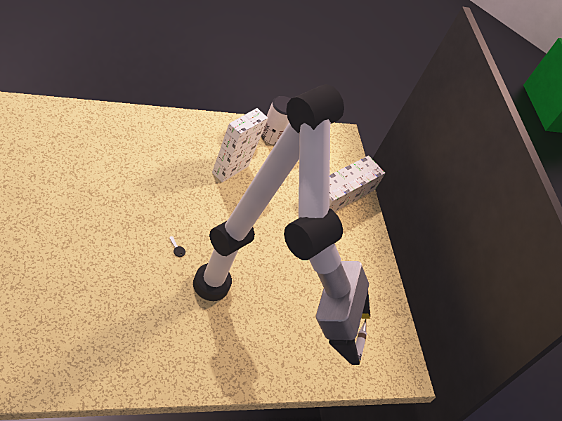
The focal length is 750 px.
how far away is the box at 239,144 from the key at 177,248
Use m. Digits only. 0.28
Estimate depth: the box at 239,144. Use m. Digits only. 1.73
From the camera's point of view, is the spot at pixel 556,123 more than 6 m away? no
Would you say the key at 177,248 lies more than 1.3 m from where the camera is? yes
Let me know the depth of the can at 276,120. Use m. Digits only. 1.88
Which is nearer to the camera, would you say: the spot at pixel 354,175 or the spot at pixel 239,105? spot at pixel 354,175
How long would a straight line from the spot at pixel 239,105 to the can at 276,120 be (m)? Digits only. 1.49
